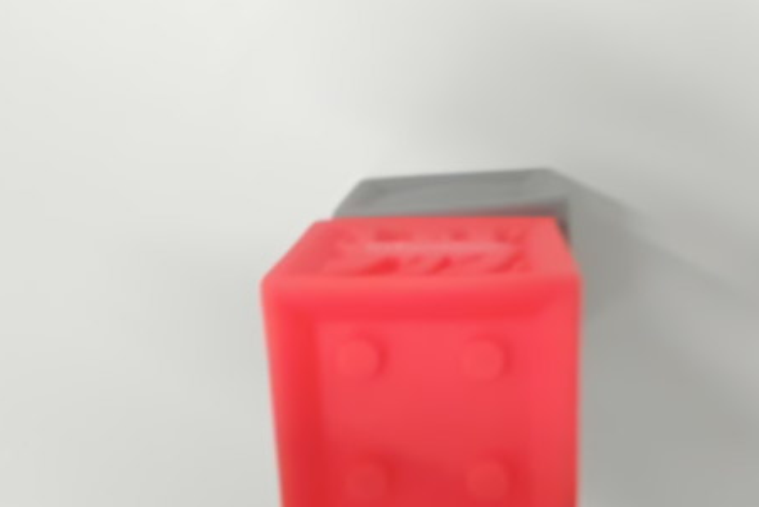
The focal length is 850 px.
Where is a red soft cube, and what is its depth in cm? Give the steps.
Position in the image: (421, 332)
Opposite edges: (273, 386), (576, 386)
Apparent size = 576 - 273 = 303 px
Physical size ≈ 5.1 cm
Depth = focal length × physical size / apparent size = 850 × 5.1 / 303 = 14.3 cm
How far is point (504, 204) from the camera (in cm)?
21.5
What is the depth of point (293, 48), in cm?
23.0
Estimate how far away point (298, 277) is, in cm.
14.1
